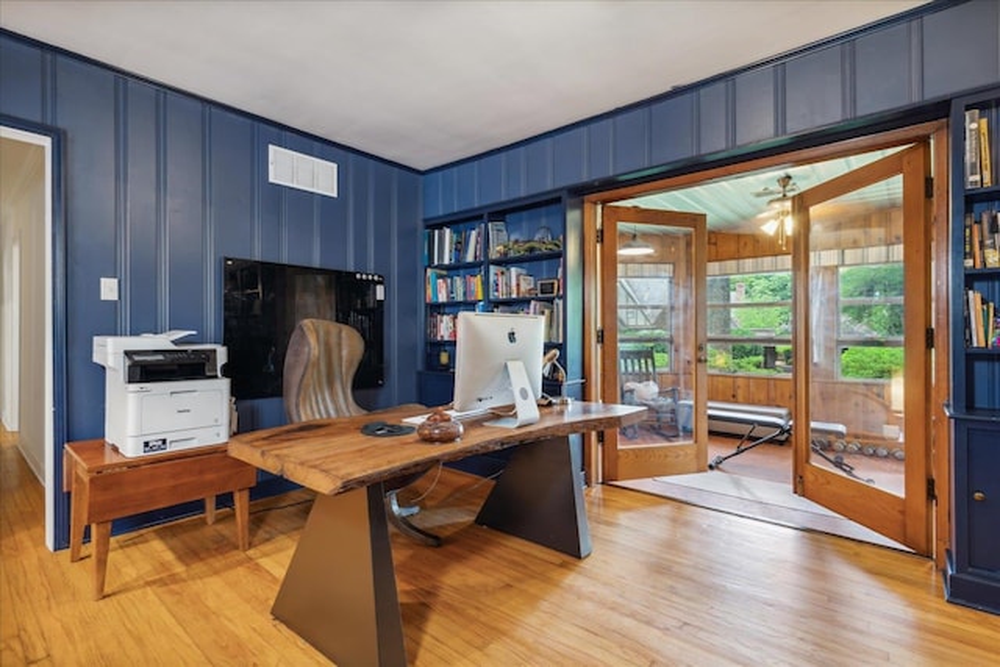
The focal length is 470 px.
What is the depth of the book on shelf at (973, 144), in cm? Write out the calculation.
Edges: (972, 109), (974, 187)
Actual size ≈ 33.8 cm
Size in the image = √((974 - 972)² + (187 - 109)²) = 78 px
Depth = focal length × actual size / size in the image = 470 × 33.8 / 78 = 203.7 cm
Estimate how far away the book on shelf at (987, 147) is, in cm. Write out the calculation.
Edges: (984, 117), (988, 186)
Actual size ≈ 29.5 cm
Size in the image = √((988 - 984)² + (186 - 117)²) = 69 px
Depth = focal length × actual size / size in the image = 470 × 29.5 / 69 = 200.9 cm
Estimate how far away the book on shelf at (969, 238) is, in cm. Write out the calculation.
Edges: (969, 214), (968, 268)
Actual size ≈ 23.4 cm
Size in the image = √((969 - 968)² + (268 - 214)²) = 54 px
Depth = focal length × actual size / size in the image = 470 × 23.4 / 54 = 203.7 cm
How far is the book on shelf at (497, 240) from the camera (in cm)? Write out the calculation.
Edges: (498, 221), (498, 258)
Actual size ≈ 30.8 cm
Size in the image = 258 - 221 = 37 px
Depth = focal length × actual size / size in the image = 470 × 30.8 / 37 = 391.2 cm
